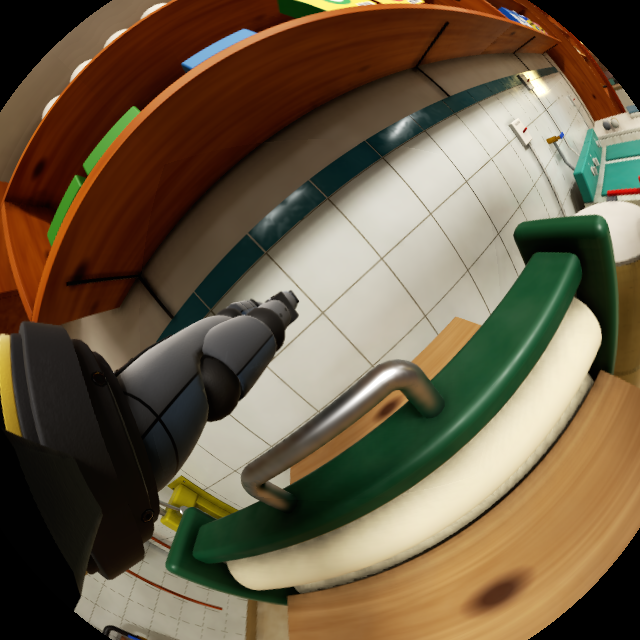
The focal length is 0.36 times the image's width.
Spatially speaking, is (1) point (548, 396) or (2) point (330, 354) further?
(2) point (330, 354)

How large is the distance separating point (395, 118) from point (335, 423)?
575 mm

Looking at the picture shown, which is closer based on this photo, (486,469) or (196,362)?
(196,362)

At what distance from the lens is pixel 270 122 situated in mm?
297

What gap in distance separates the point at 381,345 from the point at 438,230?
270mm

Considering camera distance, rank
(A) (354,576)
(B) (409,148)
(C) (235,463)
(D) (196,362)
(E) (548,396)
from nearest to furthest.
(D) (196,362)
(E) (548,396)
(A) (354,576)
(B) (409,148)
(C) (235,463)

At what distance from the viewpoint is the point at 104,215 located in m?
0.182

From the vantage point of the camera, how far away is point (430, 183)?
38.7 centimetres

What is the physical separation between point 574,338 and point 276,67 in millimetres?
440

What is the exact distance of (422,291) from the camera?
43.4cm

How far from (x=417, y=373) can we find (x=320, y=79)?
47.3cm

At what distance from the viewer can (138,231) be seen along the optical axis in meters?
0.276

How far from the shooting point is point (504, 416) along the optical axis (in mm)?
107

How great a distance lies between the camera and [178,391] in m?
0.049

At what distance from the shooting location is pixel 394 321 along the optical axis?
1.448 ft

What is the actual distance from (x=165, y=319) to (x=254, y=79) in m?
0.454

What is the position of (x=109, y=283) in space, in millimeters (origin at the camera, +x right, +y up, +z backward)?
(-387, 67, -293)

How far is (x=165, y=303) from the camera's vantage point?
395 mm

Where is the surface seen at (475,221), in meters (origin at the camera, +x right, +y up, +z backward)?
(0.358, 0.227, -0.411)

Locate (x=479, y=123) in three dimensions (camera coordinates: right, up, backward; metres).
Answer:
(0.437, 0.538, -0.352)

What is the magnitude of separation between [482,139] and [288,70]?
1.711 feet

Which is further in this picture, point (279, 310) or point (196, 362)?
point (279, 310)

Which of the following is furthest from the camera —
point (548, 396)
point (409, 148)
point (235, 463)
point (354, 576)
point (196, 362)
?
point (235, 463)
